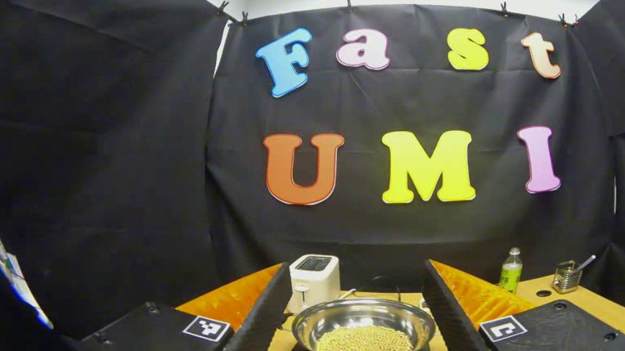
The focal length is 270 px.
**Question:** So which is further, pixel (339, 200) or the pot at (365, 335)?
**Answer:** pixel (339, 200)

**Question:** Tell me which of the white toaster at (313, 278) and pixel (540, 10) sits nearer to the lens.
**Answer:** white toaster at (313, 278)

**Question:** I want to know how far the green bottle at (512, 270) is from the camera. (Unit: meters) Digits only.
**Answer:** 0.506

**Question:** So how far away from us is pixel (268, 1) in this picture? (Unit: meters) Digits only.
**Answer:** 1.634

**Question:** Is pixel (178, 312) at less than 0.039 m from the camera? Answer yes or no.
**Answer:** No

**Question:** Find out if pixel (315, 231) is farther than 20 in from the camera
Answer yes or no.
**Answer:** Yes

